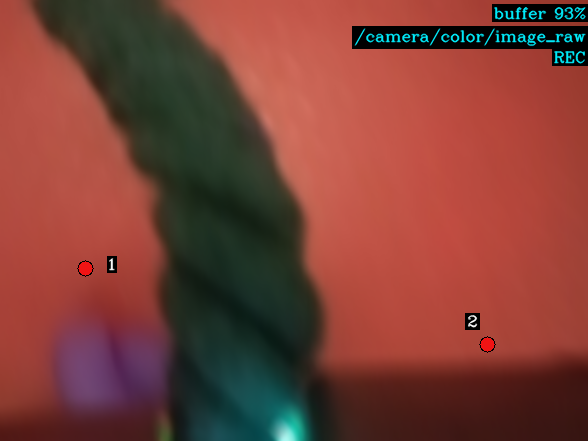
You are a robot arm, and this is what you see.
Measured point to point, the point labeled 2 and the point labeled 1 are 11.8 centimetres apart.
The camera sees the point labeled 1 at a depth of 19.4 centimetres.
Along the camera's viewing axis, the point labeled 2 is 21.2 centimetres out.
